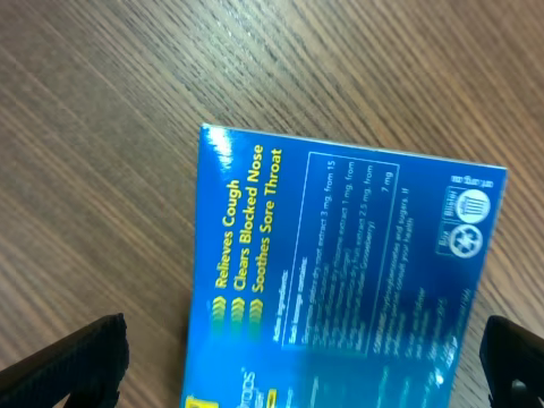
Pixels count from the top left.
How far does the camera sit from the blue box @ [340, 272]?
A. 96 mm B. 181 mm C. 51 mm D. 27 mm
A

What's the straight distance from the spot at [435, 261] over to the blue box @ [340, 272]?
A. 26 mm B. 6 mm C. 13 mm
A

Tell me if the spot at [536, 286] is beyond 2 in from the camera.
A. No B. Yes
B

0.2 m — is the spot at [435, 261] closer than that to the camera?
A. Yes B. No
A

